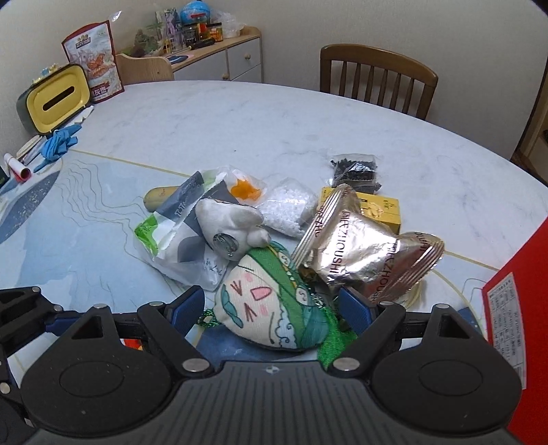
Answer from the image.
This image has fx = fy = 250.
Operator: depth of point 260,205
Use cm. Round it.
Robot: 22 cm
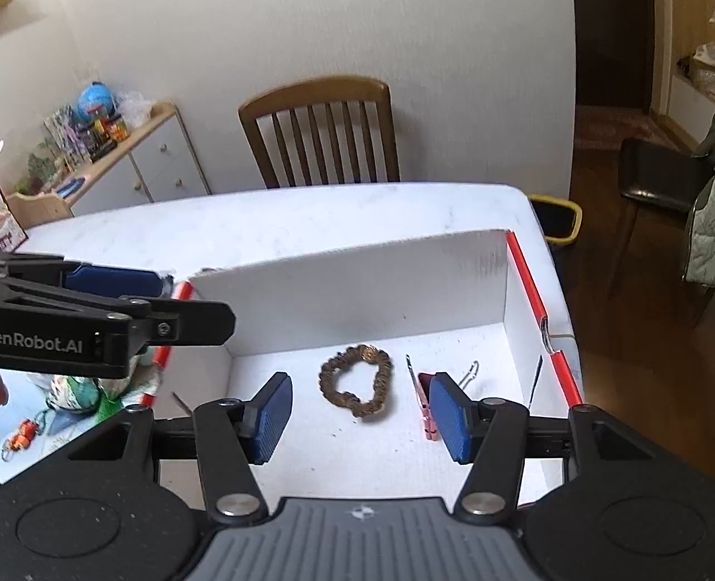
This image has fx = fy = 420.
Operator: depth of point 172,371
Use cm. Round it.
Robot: 29 cm
